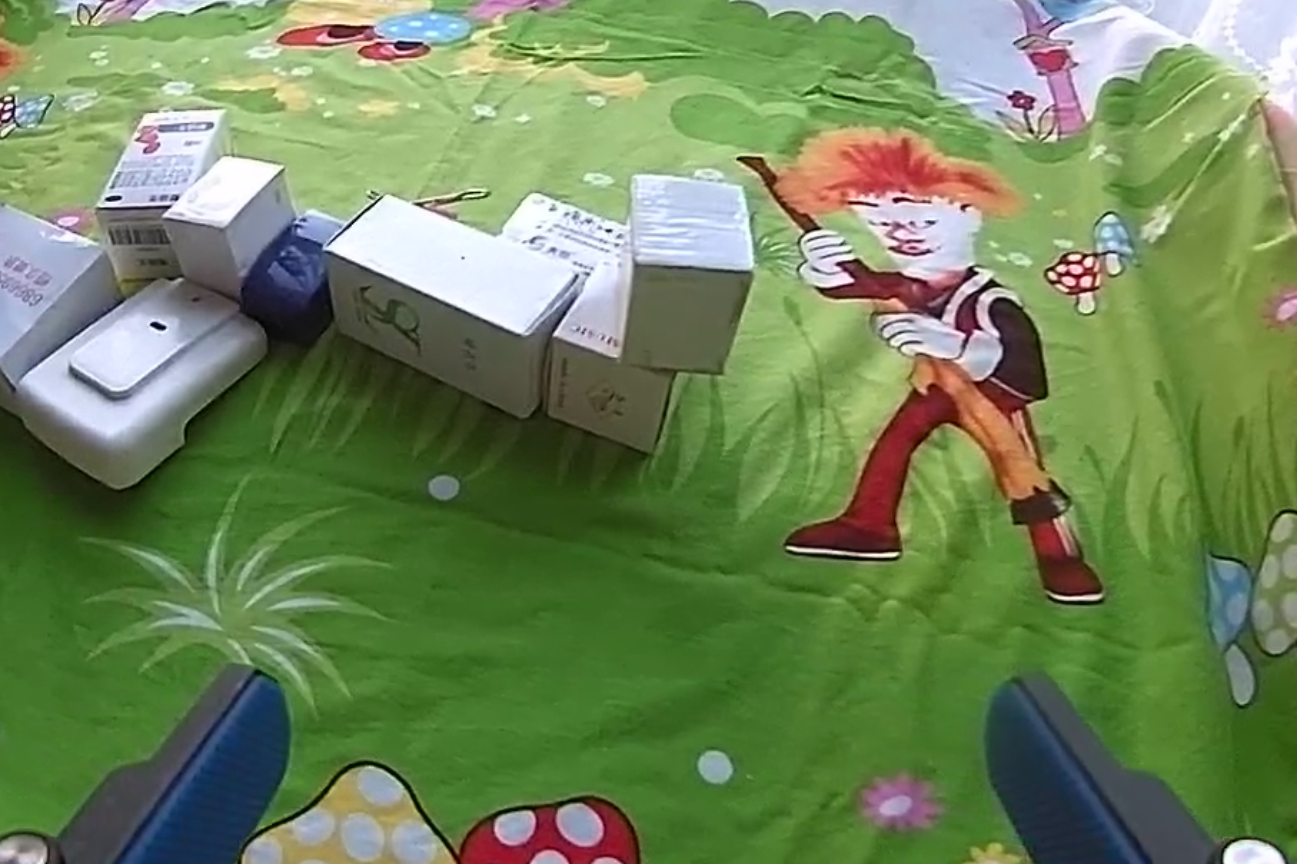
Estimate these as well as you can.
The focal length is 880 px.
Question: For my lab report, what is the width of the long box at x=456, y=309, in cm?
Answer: 5.3 centimetres

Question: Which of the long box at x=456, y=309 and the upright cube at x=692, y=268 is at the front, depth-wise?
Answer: the upright cube

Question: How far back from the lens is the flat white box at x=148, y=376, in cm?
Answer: 26.4 centimetres

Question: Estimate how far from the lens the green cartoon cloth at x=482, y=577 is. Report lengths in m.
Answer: 0.263 metres

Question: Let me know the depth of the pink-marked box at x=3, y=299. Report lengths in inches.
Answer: 10.3 inches

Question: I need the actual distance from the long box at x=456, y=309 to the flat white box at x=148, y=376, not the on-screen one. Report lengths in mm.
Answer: 110 millimetres

